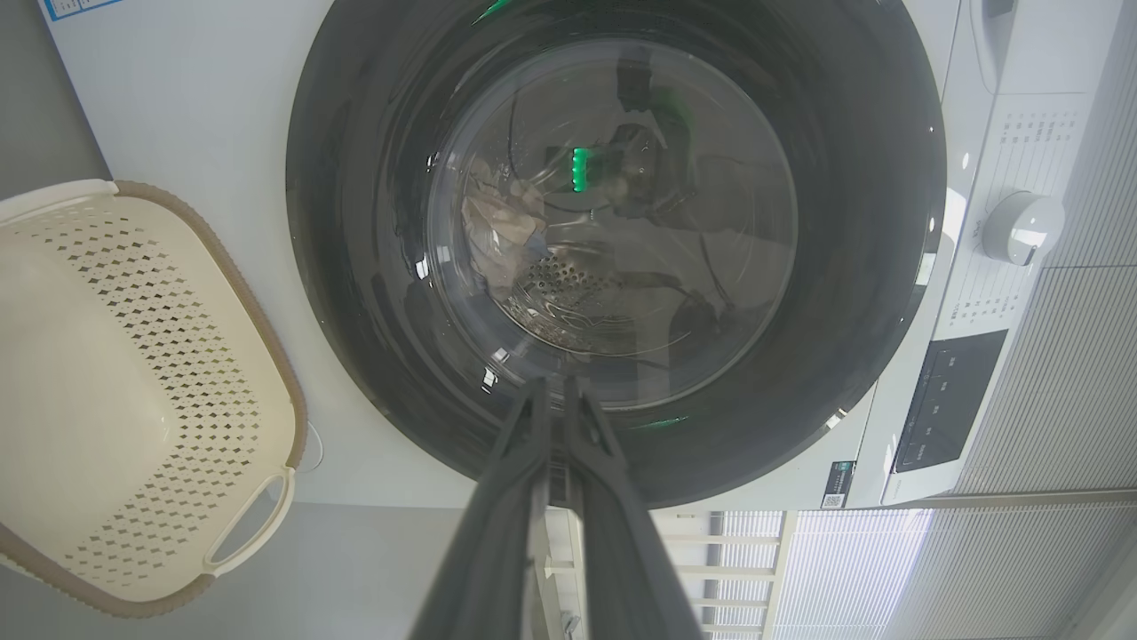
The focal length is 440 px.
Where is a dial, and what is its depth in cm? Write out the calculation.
Pixel: (1021, 228)
Opposite edges: (1009, 262), (1035, 194)
Span in pixels = sqrt((1035 - 1009)**2 + (262 - 194)**2) = 73 px
True span ~ 5.4 cm
Distance = focal length * true span / span in pixels = 440 * 5.4 / 73 = 32.5 cm
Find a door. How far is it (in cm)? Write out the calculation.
Pixel: (356, 268)
Opposite edges: (294, 254), (922, 254)
Span in pixels = 922 - 294 = 628 px
True span ~ 48.7 cm
Distance = focal length * true span / span in pixels = 440 * 48.7 / 628 = 34.1 cm
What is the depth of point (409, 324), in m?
0.373
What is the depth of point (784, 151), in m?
0.335
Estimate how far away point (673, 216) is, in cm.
37.8
